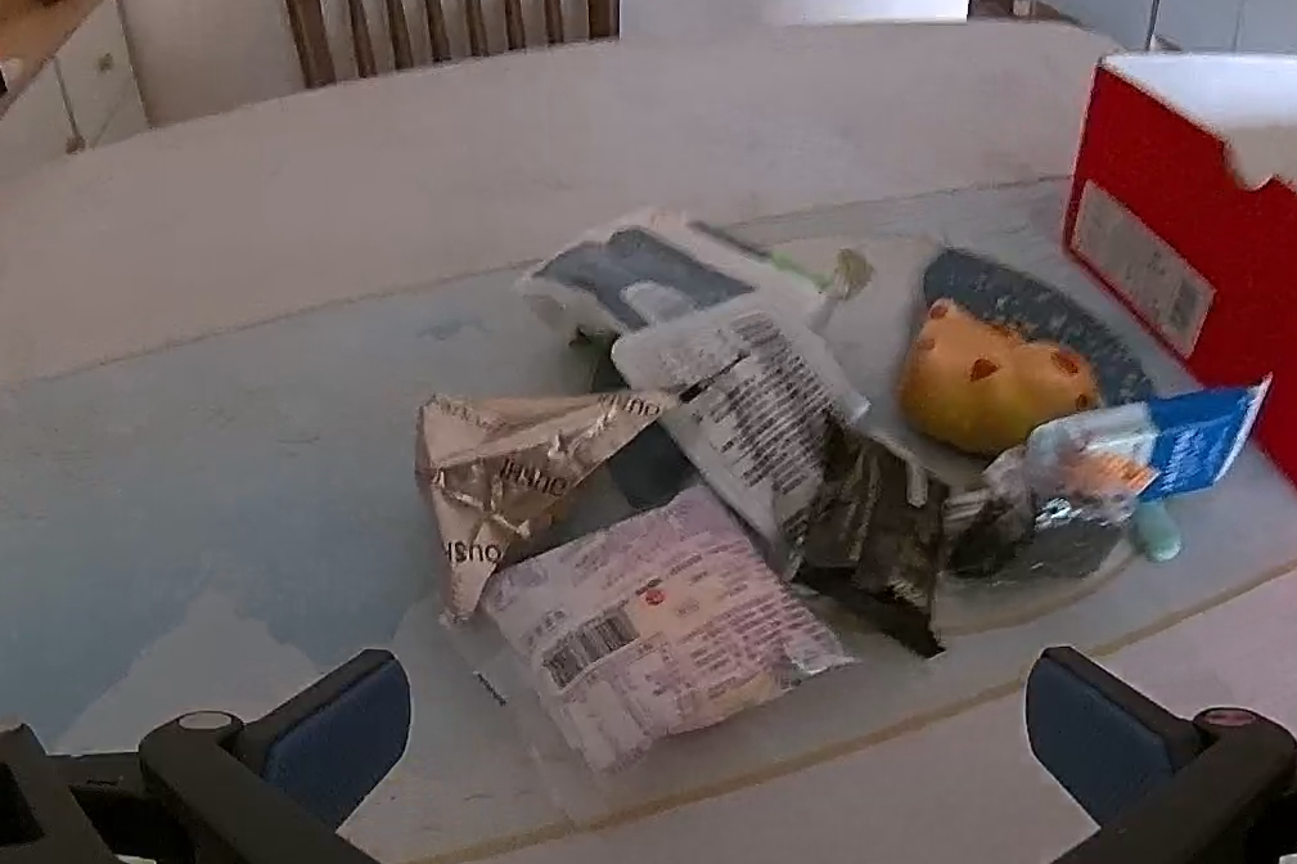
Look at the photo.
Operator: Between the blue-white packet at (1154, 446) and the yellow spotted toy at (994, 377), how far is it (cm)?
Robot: 6.3
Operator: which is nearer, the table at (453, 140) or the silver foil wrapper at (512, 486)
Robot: silver foil wrapper
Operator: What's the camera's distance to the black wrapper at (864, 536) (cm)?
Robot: 28.9
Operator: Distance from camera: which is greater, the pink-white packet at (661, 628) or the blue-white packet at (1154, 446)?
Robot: blue-white packet
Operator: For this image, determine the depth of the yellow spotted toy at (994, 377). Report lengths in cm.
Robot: 33.5
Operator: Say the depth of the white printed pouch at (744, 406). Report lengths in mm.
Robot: 331
